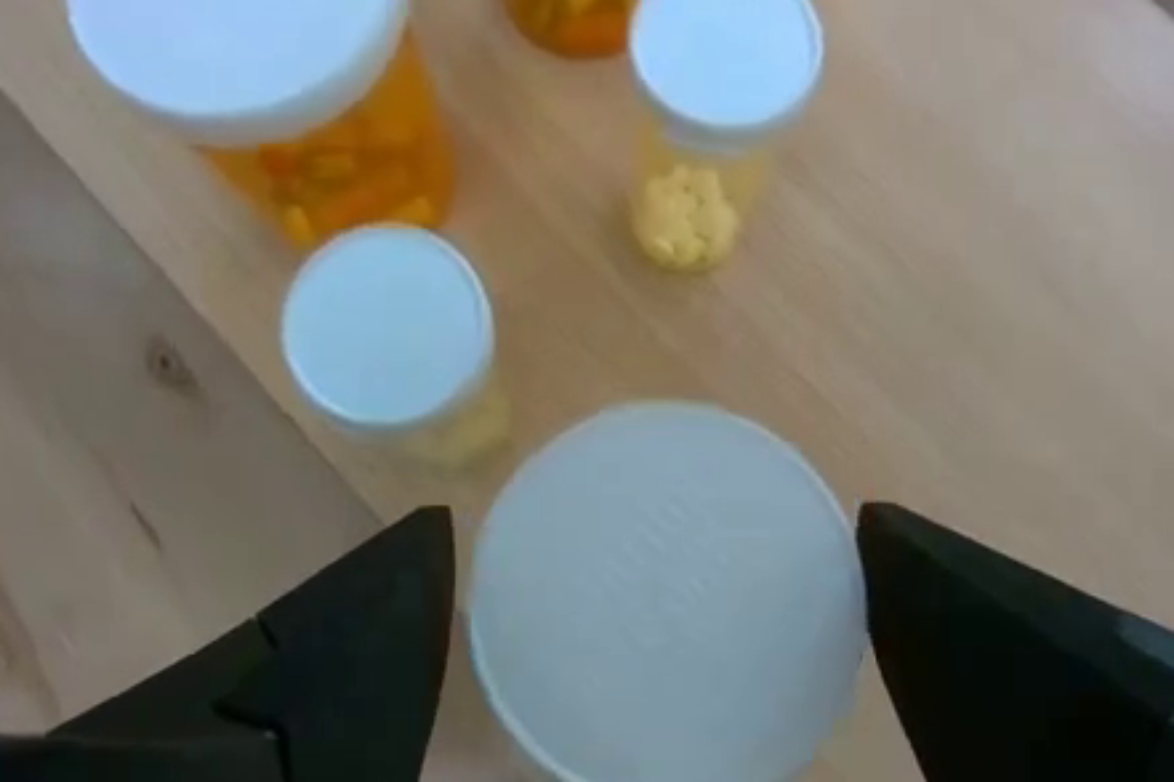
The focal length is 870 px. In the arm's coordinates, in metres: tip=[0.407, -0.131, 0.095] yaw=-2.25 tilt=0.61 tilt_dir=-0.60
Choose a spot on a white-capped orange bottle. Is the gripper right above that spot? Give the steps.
White-capped orange bottle: pixel (664, 605)
Where the gripper would land: (678, 549)
Offset right in the picture ≈ -0.003 m
Offset up in the picture ≈ -0.008 m
Picture right, in the arm's axes = (cos(yaw), sin(yaw)) = (cos(-2.25), sin(-2.25)) = (-0.628, -0.778)
Picture up, in the arm's axes = (-sin(yaw), cos(yaw)) = (0.778, -0.628)
Move = offset right × picture right + offset up × picture up = -0.003 × (-0.628, -0.778) + (-0.008) × (0.778, -0.628) = (-0.004, 0.007) m
Target = tip + move = (0.407, -0.131) + (-0.004, 0.007) = (0.403, -0.124) m
Distance to move = √((-0.004)² + 0.007²) = 0.008 m
Lined up (within 0.02 m)? 0.008 < 0.02, so yes
